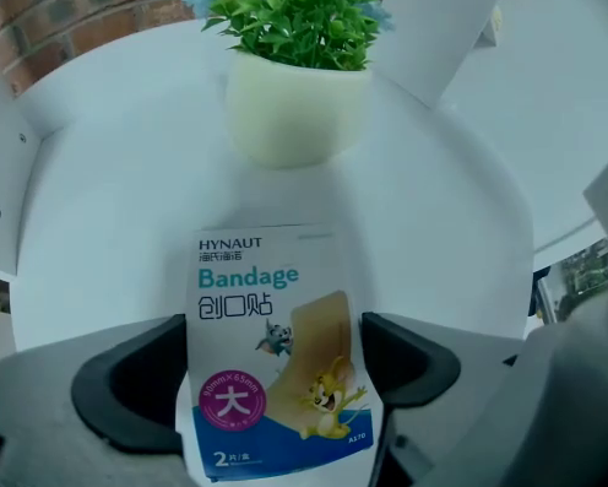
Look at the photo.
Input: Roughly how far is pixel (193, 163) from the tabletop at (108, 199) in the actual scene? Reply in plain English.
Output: Pixel (193, 163) and the tabletop at (108, 199) sit about 3.1 inches from each other.
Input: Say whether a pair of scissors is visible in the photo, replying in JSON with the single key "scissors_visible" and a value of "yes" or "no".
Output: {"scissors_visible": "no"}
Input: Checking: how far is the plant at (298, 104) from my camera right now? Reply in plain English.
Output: From where the picture was taken, the plant at (298, 104) is about 4.1 inches away.
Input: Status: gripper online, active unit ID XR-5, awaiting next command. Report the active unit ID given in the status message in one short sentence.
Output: The active unit ID is XR-5.
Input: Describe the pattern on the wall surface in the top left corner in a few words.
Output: reddish-brown brick pattern
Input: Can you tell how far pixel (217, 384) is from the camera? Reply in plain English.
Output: The distance from the camera to pixel (217, 384) is 2.9 inches.
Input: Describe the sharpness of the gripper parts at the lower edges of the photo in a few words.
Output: blurry and out of focus
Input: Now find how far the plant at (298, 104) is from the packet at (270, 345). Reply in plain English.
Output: The real-world distance between the packet at (270, 345) and the plant at (298, 104) is approximately 5.8 inches.
